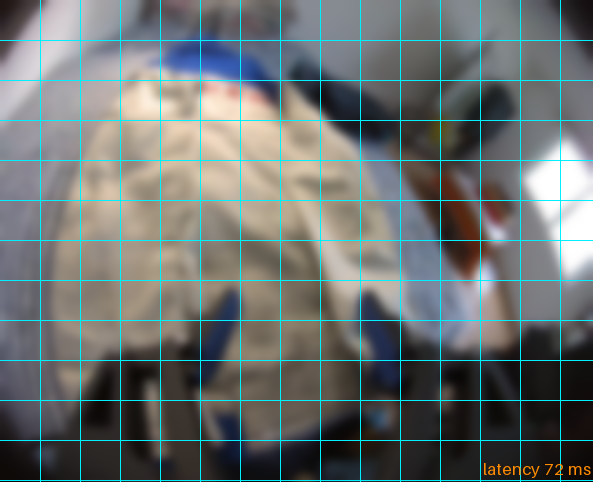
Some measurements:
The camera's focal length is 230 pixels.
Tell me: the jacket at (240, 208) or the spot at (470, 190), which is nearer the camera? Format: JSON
{"value": "jacket at (240, 208)"}

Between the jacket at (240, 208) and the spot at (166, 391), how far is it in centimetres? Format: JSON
{"value_cm": 20.8}

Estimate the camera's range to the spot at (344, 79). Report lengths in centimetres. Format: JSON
{"value_cm": 159.5}

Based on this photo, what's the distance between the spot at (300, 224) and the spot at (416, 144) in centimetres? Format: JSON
{"value_cm": 263.0}

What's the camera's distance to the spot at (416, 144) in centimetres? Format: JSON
{"value_cm": 224.2}

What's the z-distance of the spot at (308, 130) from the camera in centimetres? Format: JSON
{"value_cm": 37.8}

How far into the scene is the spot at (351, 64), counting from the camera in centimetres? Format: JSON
{"value_cm": 145.9}

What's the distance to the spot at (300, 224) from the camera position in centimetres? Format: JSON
{"value_cm": 27.5}

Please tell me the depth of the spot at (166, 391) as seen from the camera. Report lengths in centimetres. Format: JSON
{"value_cm": 4.7}

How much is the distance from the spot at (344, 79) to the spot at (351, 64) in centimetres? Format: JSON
{"value_cm": 16.2}

